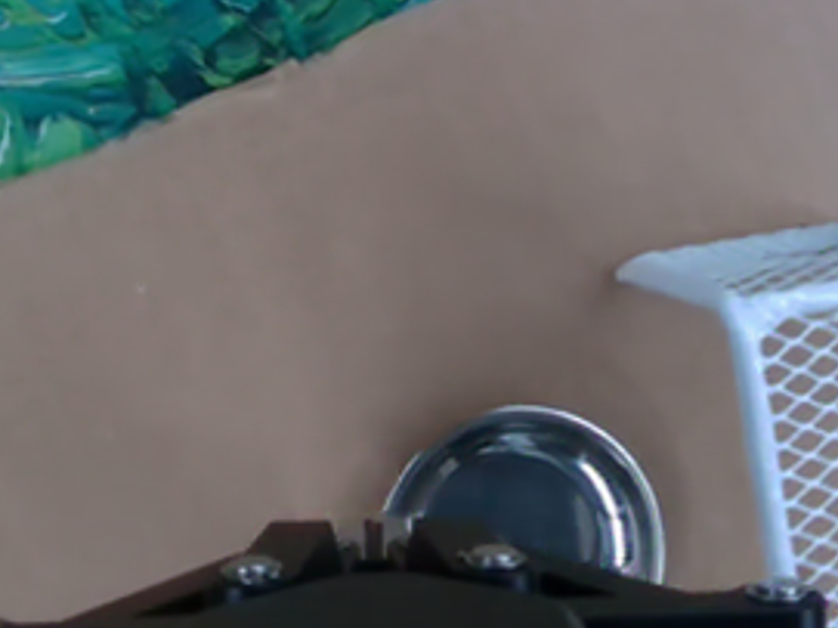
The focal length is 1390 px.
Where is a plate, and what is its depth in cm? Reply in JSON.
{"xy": [530, 502], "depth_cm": 29.5}
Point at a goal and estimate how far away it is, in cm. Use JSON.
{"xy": [814, 406], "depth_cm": 30.7}
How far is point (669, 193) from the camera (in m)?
0.308
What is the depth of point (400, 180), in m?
0.298
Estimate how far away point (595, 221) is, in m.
0.305
